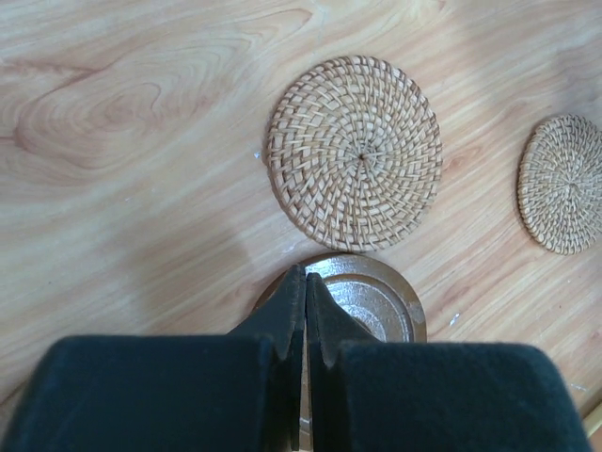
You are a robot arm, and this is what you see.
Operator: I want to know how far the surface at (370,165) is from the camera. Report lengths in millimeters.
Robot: about 208 millimeters
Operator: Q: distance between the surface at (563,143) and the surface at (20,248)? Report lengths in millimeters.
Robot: about 328 millimeters
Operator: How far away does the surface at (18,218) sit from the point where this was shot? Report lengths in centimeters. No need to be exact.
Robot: about 15 centimeters
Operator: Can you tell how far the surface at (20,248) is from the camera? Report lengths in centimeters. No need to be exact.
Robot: about 15 centimeters
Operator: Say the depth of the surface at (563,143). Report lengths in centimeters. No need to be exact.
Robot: about 26 centimeters
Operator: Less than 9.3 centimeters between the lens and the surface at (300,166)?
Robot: no
